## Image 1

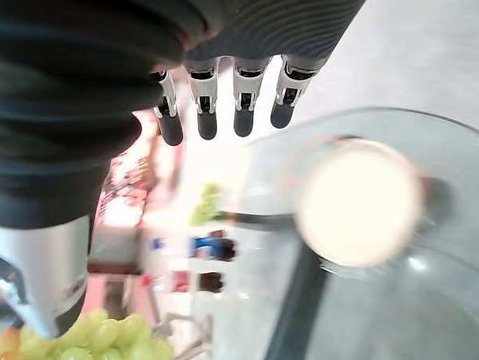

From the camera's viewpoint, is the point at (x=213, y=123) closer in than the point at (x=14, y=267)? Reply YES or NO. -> NO.
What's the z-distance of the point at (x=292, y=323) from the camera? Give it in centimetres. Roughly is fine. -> 55 cm.
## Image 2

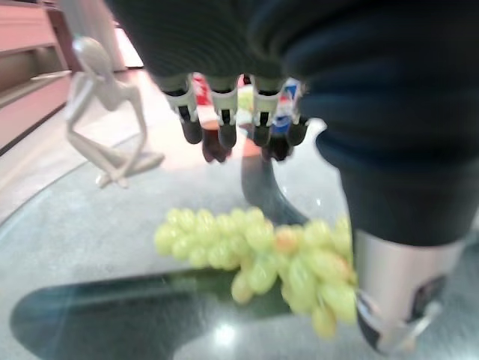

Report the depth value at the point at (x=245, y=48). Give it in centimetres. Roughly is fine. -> 7 cm.
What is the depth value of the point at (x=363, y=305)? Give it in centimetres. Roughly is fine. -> 9 cm.
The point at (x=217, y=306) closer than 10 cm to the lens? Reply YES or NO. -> NO.
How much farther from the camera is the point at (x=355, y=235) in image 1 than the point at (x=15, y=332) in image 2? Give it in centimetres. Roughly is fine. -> 17 cm.
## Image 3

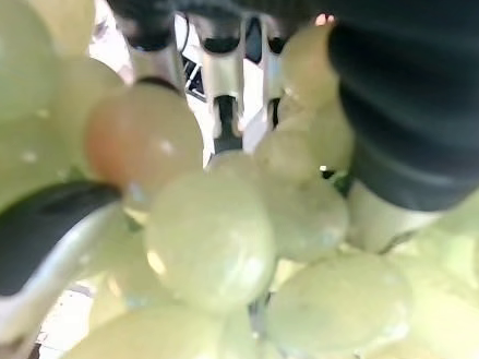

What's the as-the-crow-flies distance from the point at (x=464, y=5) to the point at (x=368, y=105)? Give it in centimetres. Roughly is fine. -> 2 cm.
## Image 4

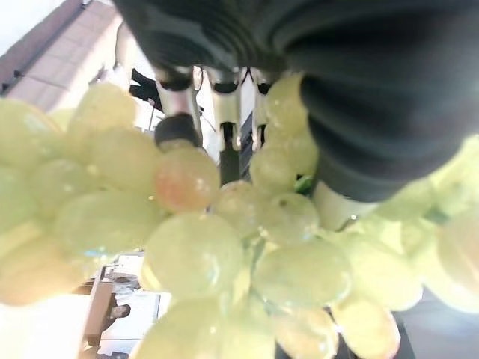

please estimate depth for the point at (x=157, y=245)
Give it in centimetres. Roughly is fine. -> 8 cm.
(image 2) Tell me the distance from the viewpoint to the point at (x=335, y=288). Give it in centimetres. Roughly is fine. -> 19 cm.
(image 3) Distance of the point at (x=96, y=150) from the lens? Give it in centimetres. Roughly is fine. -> 8 cm.
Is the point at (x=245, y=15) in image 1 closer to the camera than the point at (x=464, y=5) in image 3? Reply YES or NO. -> NO.
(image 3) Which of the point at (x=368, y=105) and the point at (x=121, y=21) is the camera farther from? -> The point at (x=121, y=21).
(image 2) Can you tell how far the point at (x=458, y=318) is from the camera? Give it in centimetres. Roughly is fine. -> 21 cm.
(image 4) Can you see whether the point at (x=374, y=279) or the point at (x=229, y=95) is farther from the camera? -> The point at (x=229, y=95).
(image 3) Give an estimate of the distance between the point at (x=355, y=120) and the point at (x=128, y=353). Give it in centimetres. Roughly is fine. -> 7 cm.
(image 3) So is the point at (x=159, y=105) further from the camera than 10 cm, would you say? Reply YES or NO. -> NO.
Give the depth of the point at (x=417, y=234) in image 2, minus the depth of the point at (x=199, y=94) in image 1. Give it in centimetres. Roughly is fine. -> -10 cm.
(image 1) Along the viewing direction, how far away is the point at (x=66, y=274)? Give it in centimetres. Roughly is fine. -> 7 cm.
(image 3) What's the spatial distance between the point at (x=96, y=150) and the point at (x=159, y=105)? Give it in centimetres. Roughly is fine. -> 2 cm.
